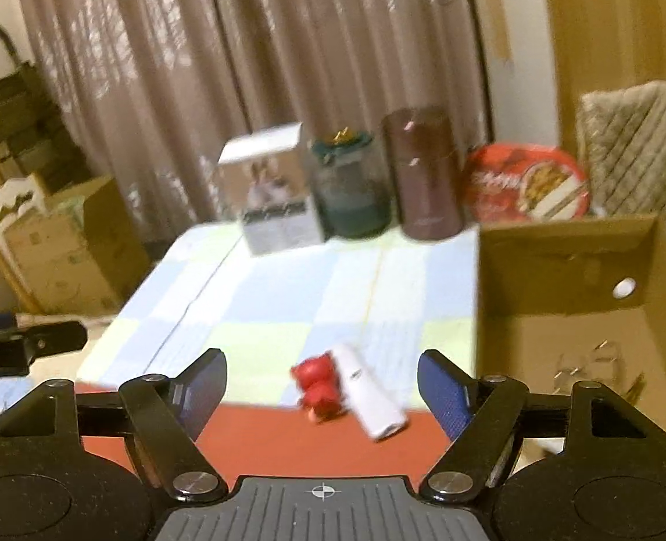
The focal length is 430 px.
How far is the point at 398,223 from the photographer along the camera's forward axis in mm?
740

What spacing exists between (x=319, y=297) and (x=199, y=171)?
1331 mm

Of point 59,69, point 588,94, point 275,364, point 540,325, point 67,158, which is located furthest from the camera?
point 67,158

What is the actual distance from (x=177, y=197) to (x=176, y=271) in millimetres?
1177

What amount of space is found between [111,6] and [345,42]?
970 mm

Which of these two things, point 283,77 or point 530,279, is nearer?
point 530,279

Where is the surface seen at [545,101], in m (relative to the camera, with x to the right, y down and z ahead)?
(0.395, -0.307, 0.697)

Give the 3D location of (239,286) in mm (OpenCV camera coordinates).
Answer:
(-149, 26, 686)

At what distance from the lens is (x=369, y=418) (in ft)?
1.38

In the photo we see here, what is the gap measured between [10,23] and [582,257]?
7.806 feet

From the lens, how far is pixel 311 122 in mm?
1537

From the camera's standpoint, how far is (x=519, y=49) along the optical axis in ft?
2.60

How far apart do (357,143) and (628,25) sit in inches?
20.29

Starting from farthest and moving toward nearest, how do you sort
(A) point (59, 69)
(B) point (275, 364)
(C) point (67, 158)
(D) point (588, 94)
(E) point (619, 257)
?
(C) point (67, 158), (A) point (59, 69), (D) point (588, 94), (B) point (275, 364), (E) point (619, 257)

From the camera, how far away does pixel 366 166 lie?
0.67 metres

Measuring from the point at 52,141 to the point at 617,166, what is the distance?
2.14 metres

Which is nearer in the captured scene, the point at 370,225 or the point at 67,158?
the point at 370,225

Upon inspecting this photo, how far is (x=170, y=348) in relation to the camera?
1.944ft

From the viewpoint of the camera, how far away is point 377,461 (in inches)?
15.20

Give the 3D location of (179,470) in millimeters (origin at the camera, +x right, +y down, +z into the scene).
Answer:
(-24, 32, 61)

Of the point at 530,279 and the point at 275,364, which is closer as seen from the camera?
the point at 530,279

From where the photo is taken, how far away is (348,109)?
149.8 cm

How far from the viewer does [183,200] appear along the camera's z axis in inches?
72.57
